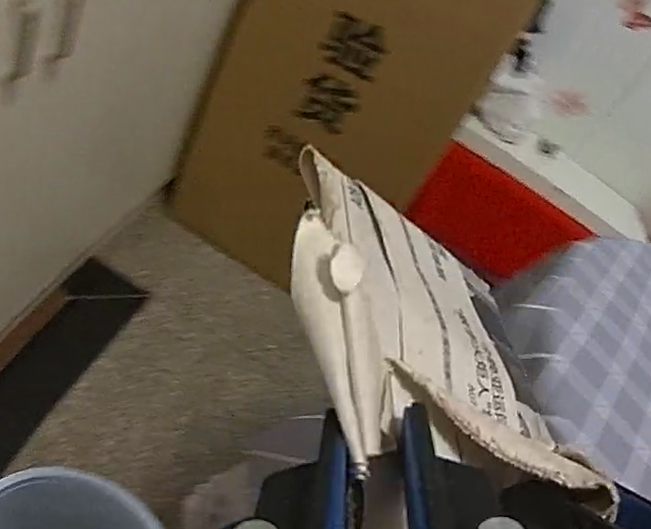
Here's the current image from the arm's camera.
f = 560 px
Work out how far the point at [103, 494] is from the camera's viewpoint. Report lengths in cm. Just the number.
54.3
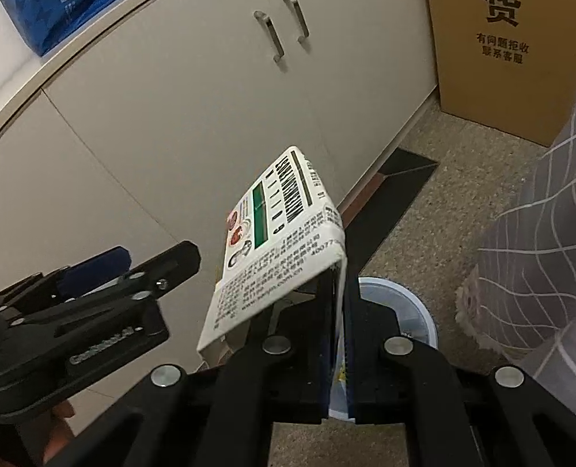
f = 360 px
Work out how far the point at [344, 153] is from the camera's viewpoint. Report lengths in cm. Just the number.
84.9
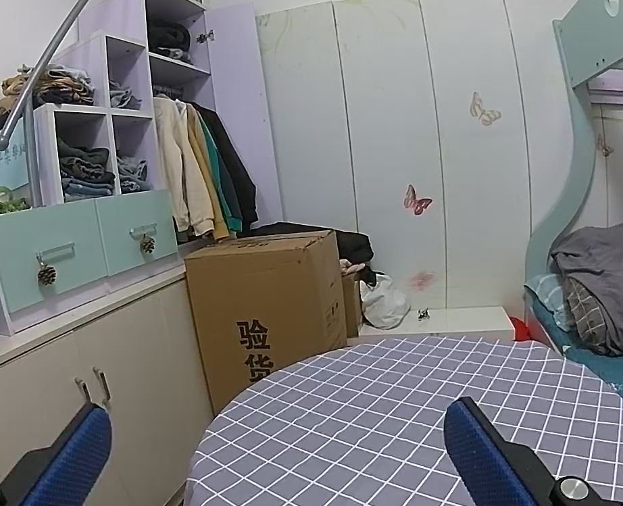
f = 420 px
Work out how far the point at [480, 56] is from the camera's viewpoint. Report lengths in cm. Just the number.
158.4
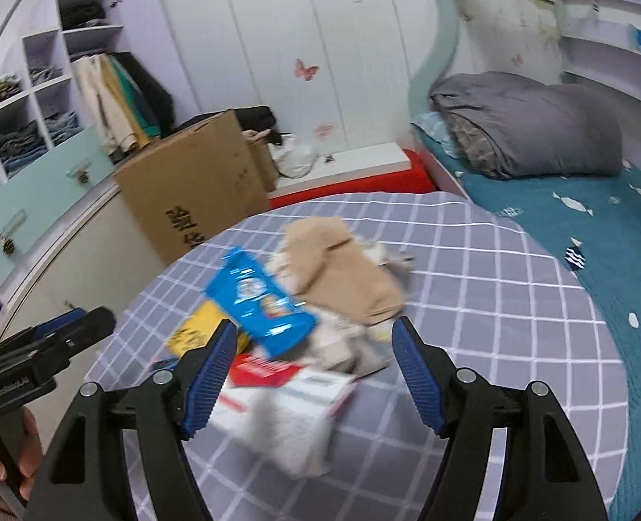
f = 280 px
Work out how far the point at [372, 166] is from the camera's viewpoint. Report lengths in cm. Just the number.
118.2
